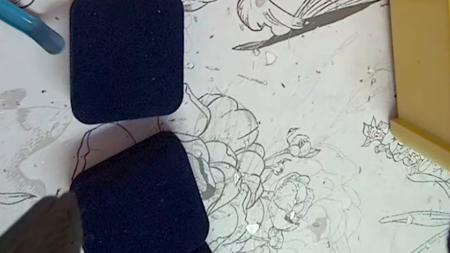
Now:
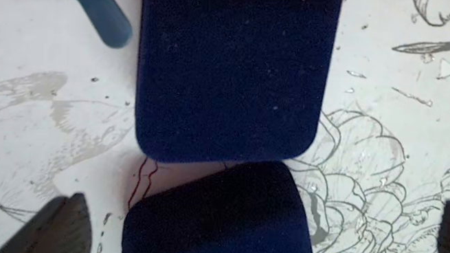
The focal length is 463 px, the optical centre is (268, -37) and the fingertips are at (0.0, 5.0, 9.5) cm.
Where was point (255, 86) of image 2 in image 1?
[139, 66]
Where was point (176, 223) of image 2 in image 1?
[103, 172]
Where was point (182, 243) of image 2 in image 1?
[108, 183]
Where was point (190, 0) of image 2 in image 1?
[95, 19]
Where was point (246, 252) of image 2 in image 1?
[153, 180]
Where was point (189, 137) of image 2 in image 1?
[102, 104]
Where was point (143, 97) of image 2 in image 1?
[73, 86]
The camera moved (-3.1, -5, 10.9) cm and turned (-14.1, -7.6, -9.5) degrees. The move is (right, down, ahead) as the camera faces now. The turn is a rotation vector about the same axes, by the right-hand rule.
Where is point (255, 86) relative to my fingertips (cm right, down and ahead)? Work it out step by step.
Same point in image 1: (139, 66)
Lens distortion: small
Without the rotation = (139, 66) rotated by (14.1, 7.6, 9.5) degrees = (200, -67)
Parallax in y = -67 - 86 = -153 px
Pixels from centre = -67 - (-37) = -30 px
Depth = (focal length * move down - pixels from centre * move ahead) / parallax = (463 * (-5) - (-30) * 10.9) / (-153) = (-2315 - (-327)) / (-153) = -1988 / (-153) = 13.0 cm
Right of the camera ≈ -0.4 cm
Down from the camera ≈ 3.2 cm
From the fingertips = (right, down, depth) - fingertips = (-0.4, 3.2, 13.0) - (0.0, 5.0, 9.5) = (-0.4, -1.8, 3.5) cm
Is that point where the fingertips would close? no
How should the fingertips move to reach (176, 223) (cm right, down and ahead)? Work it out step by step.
Same point in image 1: (103, 172)
Lens distortion: small
Without the rotation = (103, 172) rotated by (14.1, 7.6, 9.5) degrees = (158, 20)
Parallax in y = 20 - 223 = -203 px
Pixels from centre = 20 - (-37) = 57 px
Depth = (focal length * move down - pixels from centre * move ahead) / parallax = (463 * (-5) - 57 * 10.9) / (-203) = (-2315 - 621.3) / (-203) = -2936.3 / (-203) = 14.5 cm
Right of the camera ≈ -2.9 cm
Down from the camera ≈ 7.6 cm
From the fingertips = (right, down, depth) - fingertips = (-2.9, 7.6, 14.5) - (0.0, 5.0, 9.5) = (-2.9, 2.6, 5.0) cm
Is that point where the fingertips would close? no
